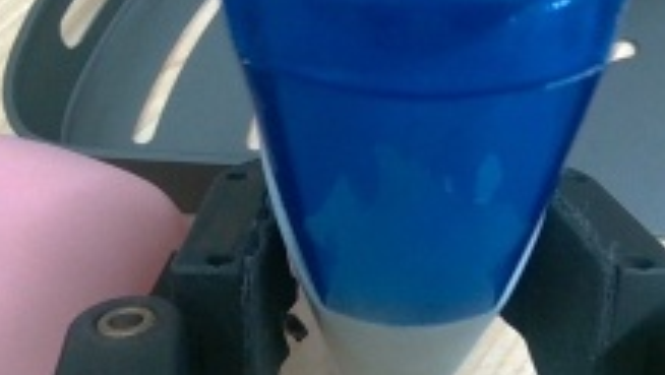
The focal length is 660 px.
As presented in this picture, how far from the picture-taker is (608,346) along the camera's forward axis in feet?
0.255

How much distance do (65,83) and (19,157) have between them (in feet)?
0.380

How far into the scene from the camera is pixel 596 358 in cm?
7.9

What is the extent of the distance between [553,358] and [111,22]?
20.8cm

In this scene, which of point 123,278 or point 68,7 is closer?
point 123,278

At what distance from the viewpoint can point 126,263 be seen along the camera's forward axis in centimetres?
13.0

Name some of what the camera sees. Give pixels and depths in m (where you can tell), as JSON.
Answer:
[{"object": "glossy blue bottle", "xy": [425, 86]}, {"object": "pink bottle", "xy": [28, 269], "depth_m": 0.109}]

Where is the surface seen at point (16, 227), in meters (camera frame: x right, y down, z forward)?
(-0.052, 0.007, 0.110)

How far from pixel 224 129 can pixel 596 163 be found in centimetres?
12.3

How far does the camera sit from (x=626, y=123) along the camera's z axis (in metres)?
0.216

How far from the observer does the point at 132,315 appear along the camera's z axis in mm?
73

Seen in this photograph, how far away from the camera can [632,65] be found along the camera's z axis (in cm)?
22.5

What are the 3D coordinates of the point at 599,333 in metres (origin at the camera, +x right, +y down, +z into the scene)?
(0.032, 0.017, 0.078)

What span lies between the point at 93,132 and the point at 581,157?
0.538 ft

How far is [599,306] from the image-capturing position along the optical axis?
0.077 meters

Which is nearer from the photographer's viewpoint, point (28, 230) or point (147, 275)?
point (28, 230)

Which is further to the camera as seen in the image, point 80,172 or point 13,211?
point 80,172

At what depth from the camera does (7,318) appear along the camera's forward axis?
4.15 inches
